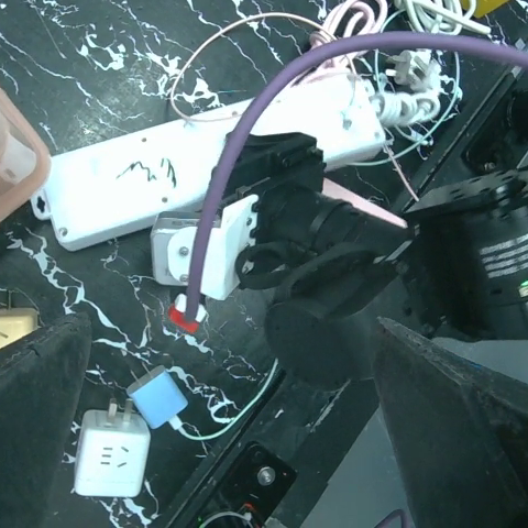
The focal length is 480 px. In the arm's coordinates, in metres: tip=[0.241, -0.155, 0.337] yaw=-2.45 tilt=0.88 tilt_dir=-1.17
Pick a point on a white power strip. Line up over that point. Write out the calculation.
White power strip: pixel (134, 176)
Where the gripper would land: (118, 273)
Offset right in the image ≈ 0.009 m
Offset up in the image ≈ 0.086 m
Image right, in the arm's axes = (cos(yaw), sin(yaw)) = (cos(-2.45), sin(-2.45)) = (-0.770, -0.638)
Image up, in the arm's axes = (-sin(yaw), cos(yaw)) = (0.638, -0.770)
Move = offset right × image right + offset up × image up = 0.009 × (-0.770, -0.638) + 0.086 × (0.638, -0.770) = (0.048, -0.072) m
New position = tip + move = (0.241, -0.155) + (0.048, -0.072) = (0.289, -0.227) m
Distance to move = √(0.048² + (-0.072)²) = 0.087 m
Lined up before the move (within 0.02 m)? 0.087 ≥ 0.02, so no
